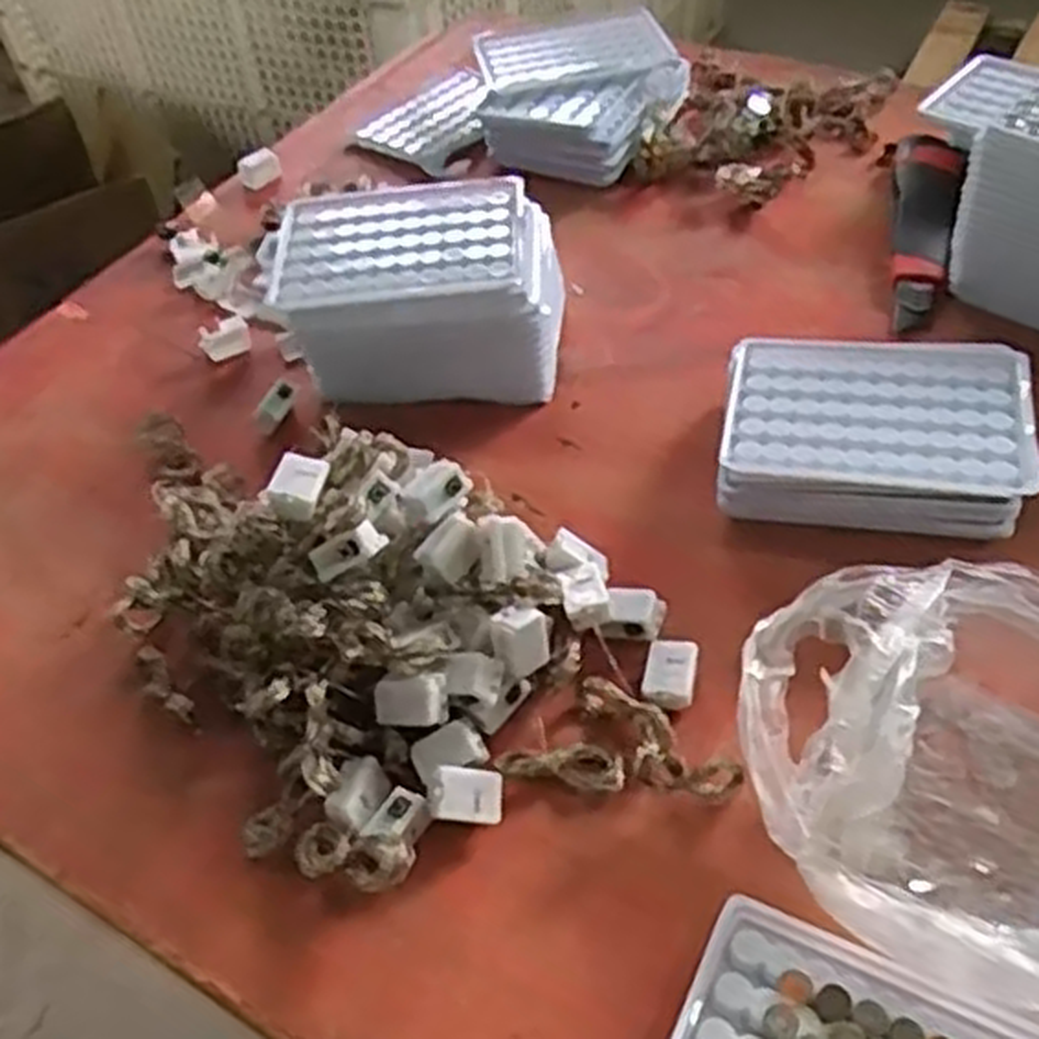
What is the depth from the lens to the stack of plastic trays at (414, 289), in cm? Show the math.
Edge pixels: (265, 293), (564, 293)
Actual size across the line of sight ≈ 16.2 cm
Size in the image = 564 - 265 = 299 px
Focal length ≈ 1080 px
Depth = focal length × actual size / size in the image = 1080 × 16.2 / 299 = 58.5 cm
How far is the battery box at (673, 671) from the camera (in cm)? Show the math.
Edge pixels: (671, 640), (671, 711)
Actual size across the line of sight ≈ 2.9 cm
Size in the image = 711 - 640 = 71 px
Depth = focal length × actual size / size in the image = 1080 × 2.9 / 71 = 44.1 cm
